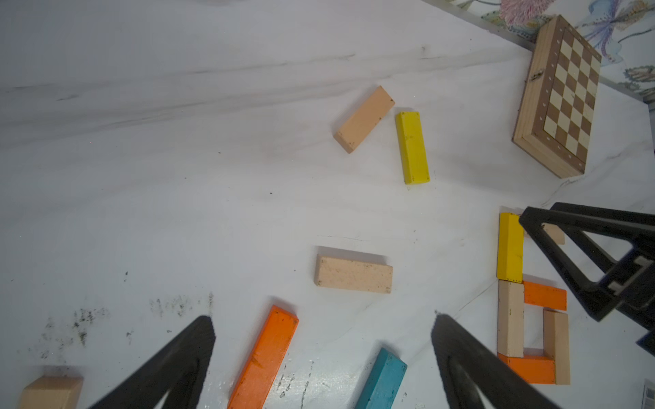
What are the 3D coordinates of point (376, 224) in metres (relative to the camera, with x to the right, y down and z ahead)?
(0.063, 0.029, 0.280)

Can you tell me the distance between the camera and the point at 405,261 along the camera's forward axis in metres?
0.28

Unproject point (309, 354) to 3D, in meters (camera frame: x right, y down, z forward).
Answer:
(-0.015, 0.153, 0.242)

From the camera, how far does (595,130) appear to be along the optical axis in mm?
434

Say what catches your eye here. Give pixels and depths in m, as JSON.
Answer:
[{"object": "single teal-blue wooden block", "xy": [383, 380], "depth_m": 0.245}, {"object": "loose orange wooden block", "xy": [263, 357], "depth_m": 0.217}]

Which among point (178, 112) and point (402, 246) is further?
point (402, 246)

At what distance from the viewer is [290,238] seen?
24.9cm

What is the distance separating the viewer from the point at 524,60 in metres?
0.40

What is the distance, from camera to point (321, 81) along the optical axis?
0.926ft

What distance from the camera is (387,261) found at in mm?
278

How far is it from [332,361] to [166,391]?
216mm

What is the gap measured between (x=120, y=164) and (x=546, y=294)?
545 mm

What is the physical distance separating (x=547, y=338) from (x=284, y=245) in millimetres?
403

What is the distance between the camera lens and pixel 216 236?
229mm

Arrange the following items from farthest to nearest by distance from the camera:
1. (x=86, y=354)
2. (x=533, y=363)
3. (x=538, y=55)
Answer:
(x=538, y=55) > (x=533, y=363) > (x=86, y=354)

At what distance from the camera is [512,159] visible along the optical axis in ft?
1.19

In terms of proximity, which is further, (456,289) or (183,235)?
(456,289)

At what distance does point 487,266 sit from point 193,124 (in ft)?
1.33
